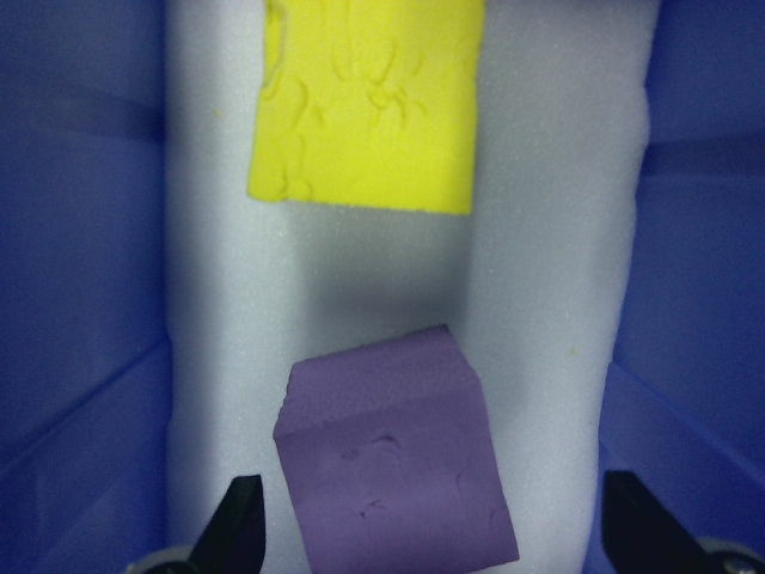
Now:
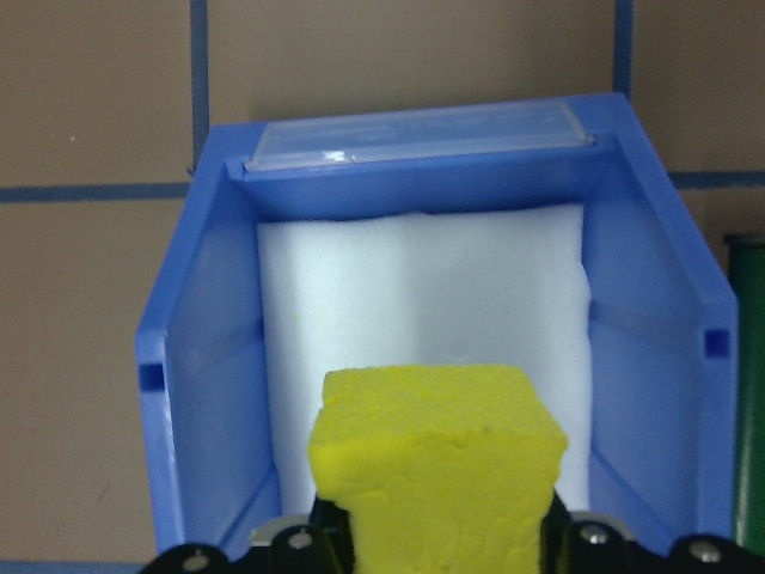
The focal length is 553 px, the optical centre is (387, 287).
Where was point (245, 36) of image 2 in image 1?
out of view
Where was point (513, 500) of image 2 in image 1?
moved
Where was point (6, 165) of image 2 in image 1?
out of view
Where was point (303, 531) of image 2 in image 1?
on the gripper
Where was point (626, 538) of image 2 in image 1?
on the gripper
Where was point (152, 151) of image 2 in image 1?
out of view
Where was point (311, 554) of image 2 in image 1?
on the gripper
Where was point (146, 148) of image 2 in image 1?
out of view
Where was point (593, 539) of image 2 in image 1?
on the gripper
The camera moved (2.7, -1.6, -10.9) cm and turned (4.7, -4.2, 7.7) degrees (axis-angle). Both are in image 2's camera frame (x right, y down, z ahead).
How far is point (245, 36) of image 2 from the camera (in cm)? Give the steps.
Match in image 1: out of view, so can't triangulate
Depth ≈ 31.9 cm
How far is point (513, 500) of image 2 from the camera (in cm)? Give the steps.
Match in image 1: it moved, so can't triangulate
Depth ≈ 13.4 cm
